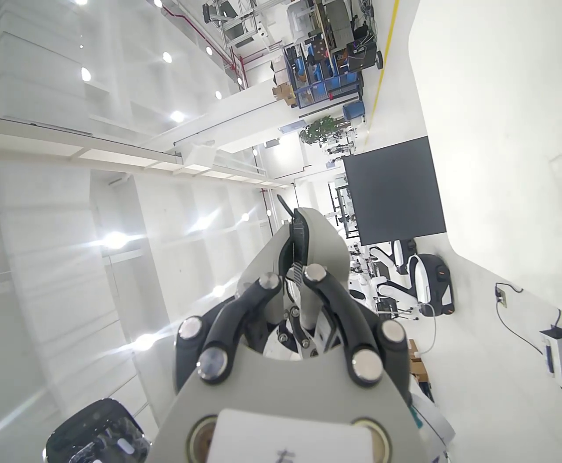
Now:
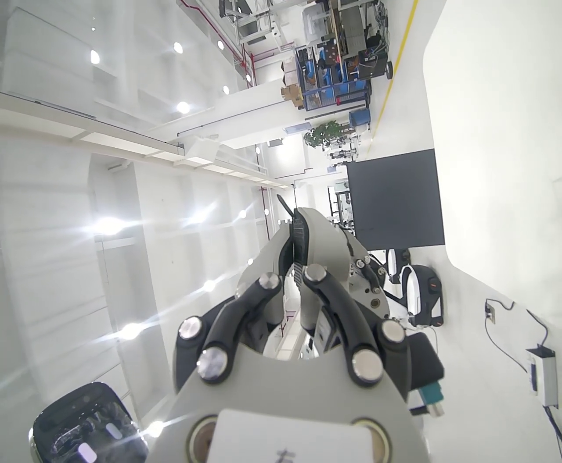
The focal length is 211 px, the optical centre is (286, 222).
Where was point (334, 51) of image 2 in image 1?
[322, 46]
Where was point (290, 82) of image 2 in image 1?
[281, 81]
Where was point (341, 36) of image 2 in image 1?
[328, 30]
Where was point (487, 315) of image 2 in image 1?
[498, 299]
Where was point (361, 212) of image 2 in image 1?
[361, 206]
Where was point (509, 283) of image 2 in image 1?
[512, 271]
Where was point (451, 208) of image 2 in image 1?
[448, 196]
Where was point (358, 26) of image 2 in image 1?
[344, 18]
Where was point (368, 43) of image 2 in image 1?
[356, 35]
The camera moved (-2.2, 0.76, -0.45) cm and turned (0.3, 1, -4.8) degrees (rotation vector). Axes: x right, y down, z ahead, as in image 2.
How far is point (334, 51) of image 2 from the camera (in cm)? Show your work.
Match in image 1: (322, 46)
Lens distortion: too large to triangulate
Depth by eye ~ 353.0 cm
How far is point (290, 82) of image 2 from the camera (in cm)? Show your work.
Match in image 1: (281, 81)
Lens distortion: small
With the camera's turn undone = (281, 81) rotated by (-0.3, -1, 4.8) degrees = (289, 83)
Disparity in x = 289 - 290 = -1 px, too small to triangulate
Depth by eye ~ 412.9 cm
